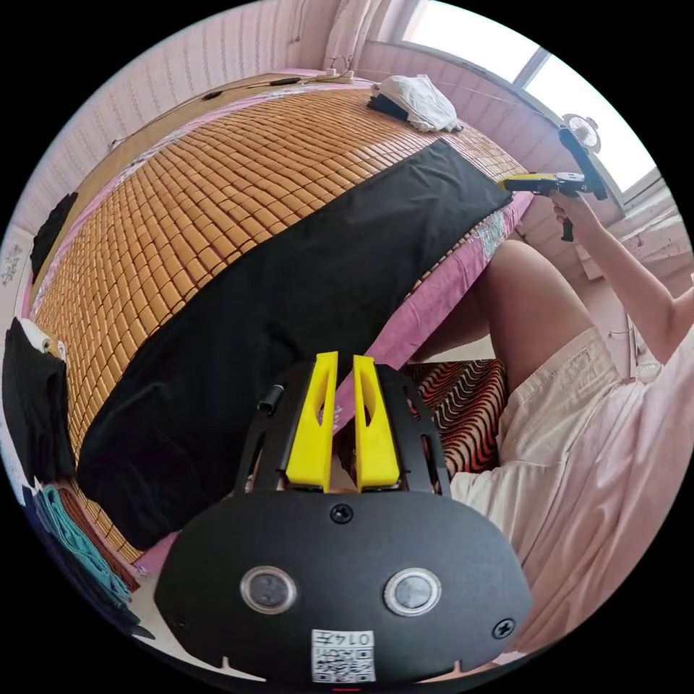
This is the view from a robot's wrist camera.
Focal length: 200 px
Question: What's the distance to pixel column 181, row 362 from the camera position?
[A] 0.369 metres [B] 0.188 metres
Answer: B

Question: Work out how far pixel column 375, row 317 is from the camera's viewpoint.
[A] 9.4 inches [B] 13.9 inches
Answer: A

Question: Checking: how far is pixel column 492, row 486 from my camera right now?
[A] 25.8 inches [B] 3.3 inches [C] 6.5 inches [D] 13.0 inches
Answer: C

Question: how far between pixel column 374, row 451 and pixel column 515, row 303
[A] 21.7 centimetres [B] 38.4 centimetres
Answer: B

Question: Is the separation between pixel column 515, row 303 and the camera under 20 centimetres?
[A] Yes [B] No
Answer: B

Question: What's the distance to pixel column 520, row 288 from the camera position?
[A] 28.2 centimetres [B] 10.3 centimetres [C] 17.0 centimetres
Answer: A

